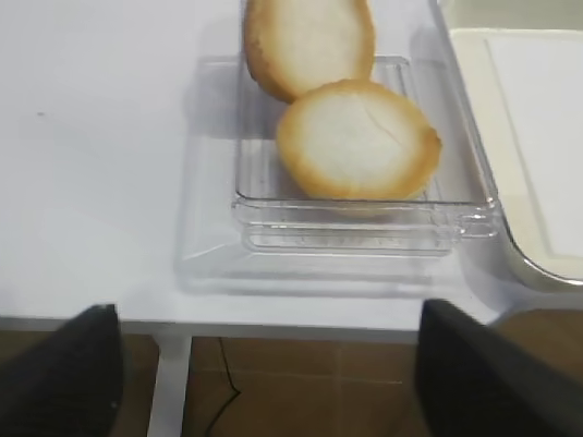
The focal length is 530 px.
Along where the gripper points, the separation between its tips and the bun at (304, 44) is 26 cm.
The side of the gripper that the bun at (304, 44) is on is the right.
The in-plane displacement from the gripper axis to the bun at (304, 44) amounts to 3 cm right and 6 cm up.
